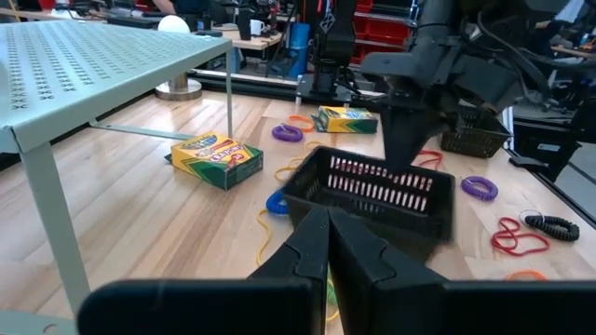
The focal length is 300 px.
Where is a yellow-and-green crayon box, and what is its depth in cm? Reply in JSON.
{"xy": [216, 158], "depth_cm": 36.9}
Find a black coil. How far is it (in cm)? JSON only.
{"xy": [553, 226], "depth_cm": 35.5}
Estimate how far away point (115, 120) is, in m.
0.502
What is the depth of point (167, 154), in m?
0.422
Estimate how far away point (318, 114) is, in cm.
59.3
